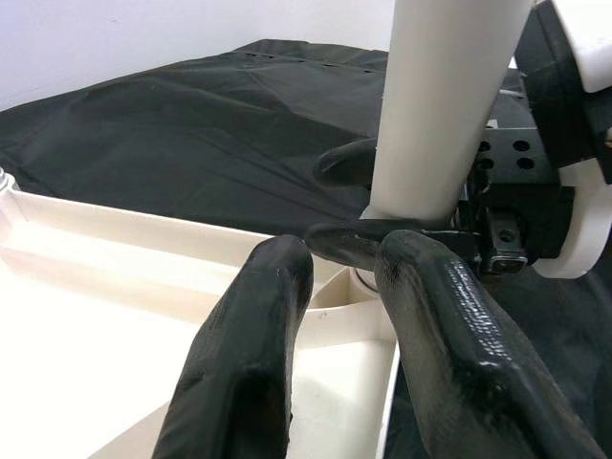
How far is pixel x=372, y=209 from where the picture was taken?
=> approximately 0.172 m
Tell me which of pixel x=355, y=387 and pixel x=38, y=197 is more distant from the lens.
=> pixel x=38, y=197
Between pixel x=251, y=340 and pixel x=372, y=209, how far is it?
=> approximately 0.120 m
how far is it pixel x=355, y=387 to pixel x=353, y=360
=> approximately 0.013 m
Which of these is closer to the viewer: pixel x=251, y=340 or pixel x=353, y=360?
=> pixel x=251, y=340
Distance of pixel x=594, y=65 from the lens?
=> approximately 0.100 m
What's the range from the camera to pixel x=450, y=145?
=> approximately 0.135 m
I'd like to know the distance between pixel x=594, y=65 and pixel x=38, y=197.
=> approximately 0.298 m
